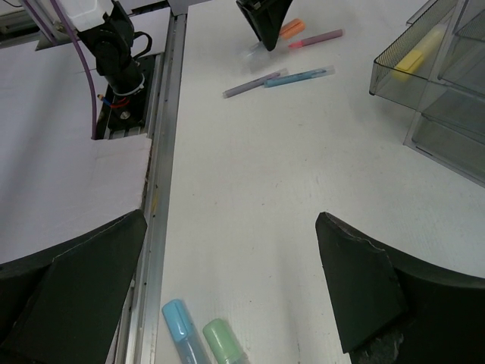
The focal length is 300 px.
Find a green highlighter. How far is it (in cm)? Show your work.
Location: (223, 341)
Edge pixels: (211, 351), (237, 338)
Span in pixels = √((237 - 211)² + (351 - 338)²) = 29 px
Real span ≈ 3.0 cm
Distance from the camera = focal length · real span / span in pixels = 300 · 3.0 / 29 = 31.0 cm
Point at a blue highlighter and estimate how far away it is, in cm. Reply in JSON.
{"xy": [180, 324], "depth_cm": 31.9}
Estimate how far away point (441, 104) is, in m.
0.320
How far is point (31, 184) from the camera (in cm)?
50.5
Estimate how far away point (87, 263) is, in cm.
9.6
